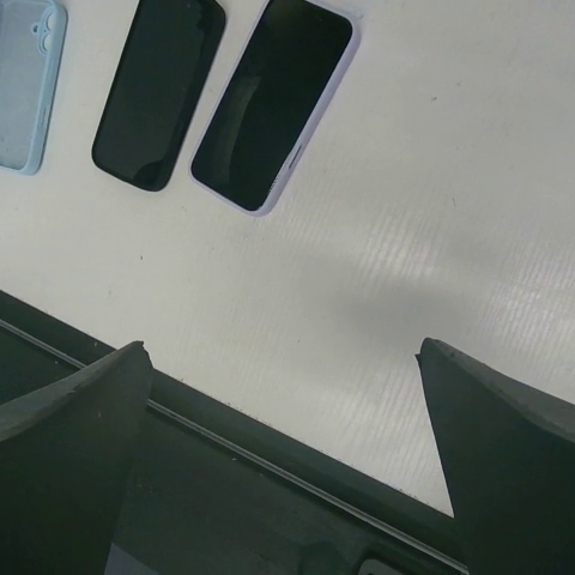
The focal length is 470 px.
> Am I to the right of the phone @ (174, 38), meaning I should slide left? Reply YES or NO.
YES
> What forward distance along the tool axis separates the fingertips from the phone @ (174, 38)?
Approx. 29 cm
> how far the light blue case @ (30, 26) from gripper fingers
Approx. 43 cm
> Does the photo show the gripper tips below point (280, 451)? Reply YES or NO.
NO
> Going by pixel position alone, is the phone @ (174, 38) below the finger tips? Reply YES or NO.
NO
